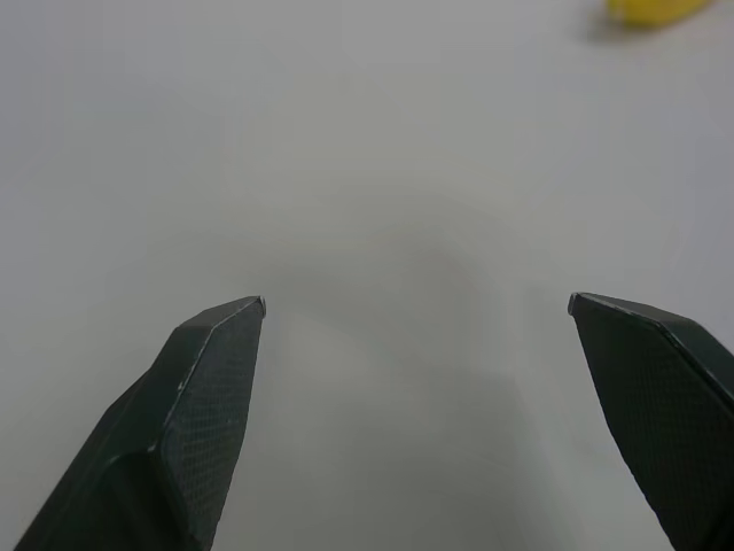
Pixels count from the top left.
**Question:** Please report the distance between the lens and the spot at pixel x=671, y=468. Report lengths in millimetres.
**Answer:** 67 mm.

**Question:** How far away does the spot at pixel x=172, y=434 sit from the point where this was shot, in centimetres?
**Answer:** It's about 5.8 cm away.

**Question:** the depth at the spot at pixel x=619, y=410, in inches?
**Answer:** That's 3.2 in.

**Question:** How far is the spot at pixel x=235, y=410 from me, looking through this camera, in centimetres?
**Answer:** 7.8 cm, roughly.

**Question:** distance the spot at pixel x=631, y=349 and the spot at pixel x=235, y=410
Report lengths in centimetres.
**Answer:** About 6.9 cm apart.

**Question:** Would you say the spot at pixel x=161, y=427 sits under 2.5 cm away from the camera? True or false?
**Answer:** False.

